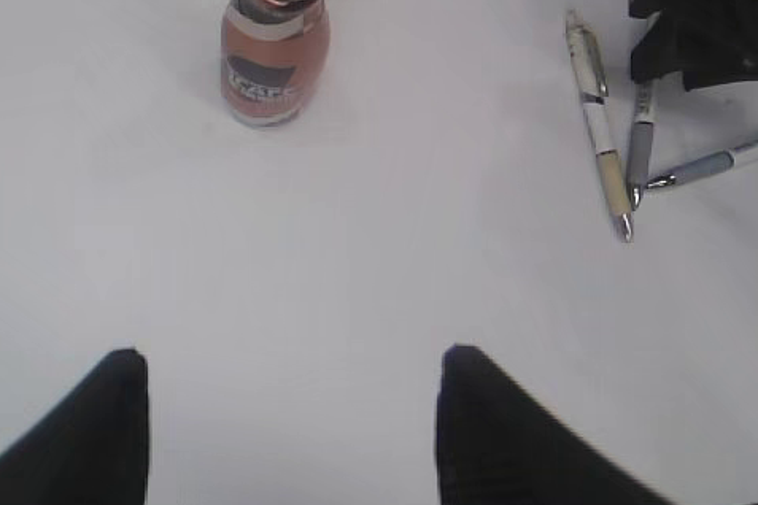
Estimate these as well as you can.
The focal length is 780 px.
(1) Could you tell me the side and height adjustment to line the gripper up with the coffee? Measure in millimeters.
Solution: 5 to the left; 24 up
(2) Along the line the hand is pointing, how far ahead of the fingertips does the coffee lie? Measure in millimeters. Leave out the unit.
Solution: 257
